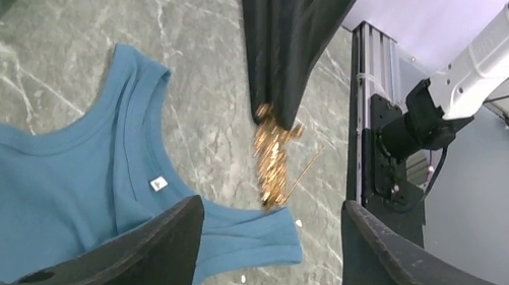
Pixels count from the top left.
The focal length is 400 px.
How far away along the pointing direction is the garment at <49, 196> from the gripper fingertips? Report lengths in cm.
roughly 10.9 cm
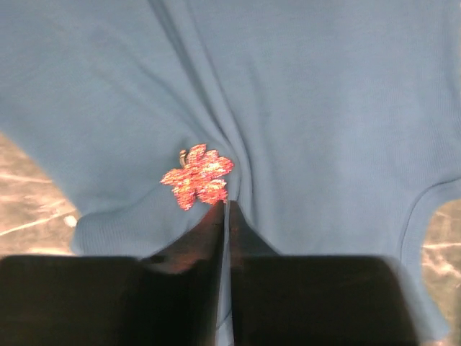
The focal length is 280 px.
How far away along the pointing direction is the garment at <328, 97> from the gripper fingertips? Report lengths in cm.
roughly 8.0 cm
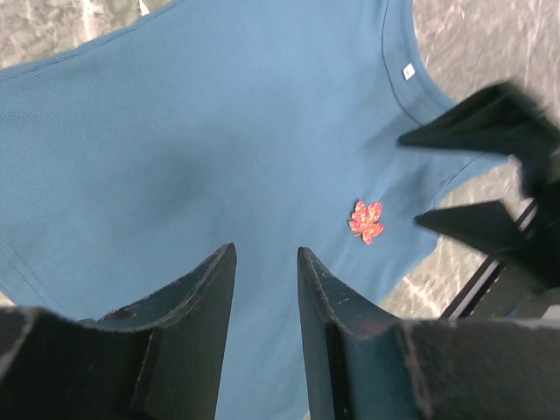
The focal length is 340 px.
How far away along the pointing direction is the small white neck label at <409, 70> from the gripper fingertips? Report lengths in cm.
roughly 27.3 cm
